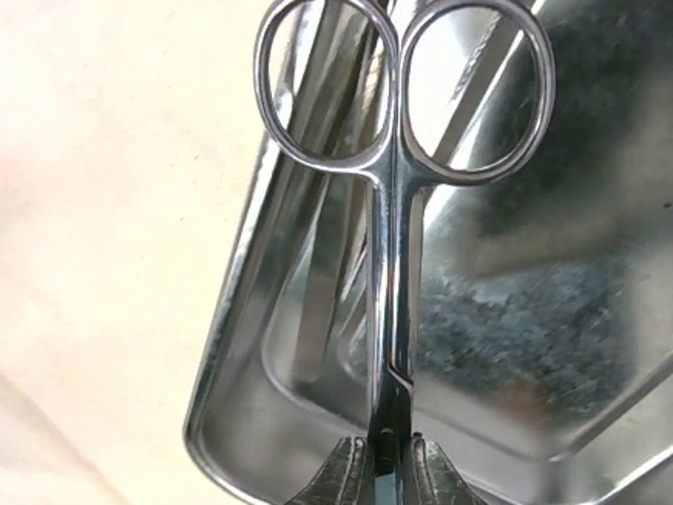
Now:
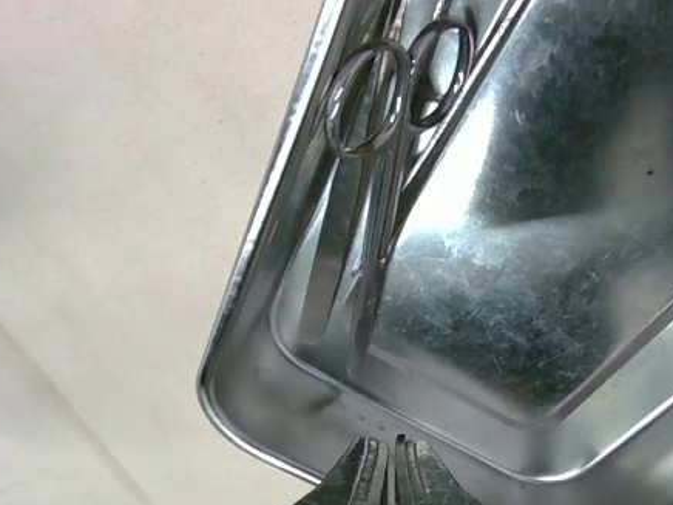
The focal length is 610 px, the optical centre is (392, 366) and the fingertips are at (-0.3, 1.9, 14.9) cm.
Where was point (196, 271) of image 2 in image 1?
[180, 305]
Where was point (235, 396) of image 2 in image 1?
[227, 440]
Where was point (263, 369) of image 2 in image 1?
[257, 409]
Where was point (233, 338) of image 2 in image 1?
[223, 380]
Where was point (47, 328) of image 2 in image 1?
[33, 363]
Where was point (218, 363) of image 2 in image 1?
[206, 410]
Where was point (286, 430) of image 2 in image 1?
[284, 474]
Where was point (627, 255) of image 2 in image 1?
[641, 292]
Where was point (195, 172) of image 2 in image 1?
[173, 209]
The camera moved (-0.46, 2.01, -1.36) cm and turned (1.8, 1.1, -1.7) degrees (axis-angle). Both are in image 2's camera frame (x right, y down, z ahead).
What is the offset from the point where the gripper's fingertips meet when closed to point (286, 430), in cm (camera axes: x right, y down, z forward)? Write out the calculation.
Same point in image 1: (284, 474)
Lens distortion: small
Without the rotation = (284, 474) rotated by (-1.8, -1.1, 1.7) degrees = (268, 491)
Parallax in y = 491 − 430 = 61 px
Pixels from centre = 491 − 366 = 125 px
Depth = (focal length × move down − pixels from centre × move ahead) ÷ parallax = (610 × 2.01 − 125 × (-1.36)) ÷ 61 = (1226.1 − (-170)) ÷ 61 = 1396.1 ÷ 61 = 22.9 cm
Right of the camera = (x − centre x) × depth ÷ focal length = (286 − 392) × 22.9 ÷ 610 = -4.0 cm
Down from the camera = (y − centre y) × depth ÷ focal length = (430 − 366) × 22.9 ÷ 610 = 2.4 cm
Offset = (right, down, depth) − fingertips = (-4.0, 2.4, 22.9) − (-0.3, 1.9, 14.9) = (-3.7, 0.5, 8.0) cm
Is that point where the fingertips would close? no
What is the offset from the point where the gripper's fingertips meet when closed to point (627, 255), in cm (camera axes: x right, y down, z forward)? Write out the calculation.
Same point in image 1: (641, 292)
Lens distortion: small
Without the rotation = (641, 292) rotated by (-1.8, -1.1, 1.7) degrees = (628, 319)
Parallax in y = 319 − 255 = 64 px
Pixels from centre = 319 − 366 = -47 px
Depth = (focal length × move down − pixels from centre × move ahead) ÷ parallax = (610 × 2.01 − (-47) × (-1.36)) ÷ 64 = (1226.1 − 63.92) ÷ 64 = 1162.18 ÷ 64 = 18.2 cm
Right of the camera = (x − centre x) × depth ÷ focal length = (627 − 392) × 18.2 ÷ 610 = 7.0 cm
Down from the camera = (y − centre y) × depth ÷ focal length = (255 − 366) × 18.2 ÷ 610 = -3.3 cm
Offset = (right, down, depth) − fingertips = (7.0, -3.3, 18.2) − (-0.3, 1.9, 14.9) = (7.3, -5.2, 3.3) cm
Is that point where the fingertips would close? no
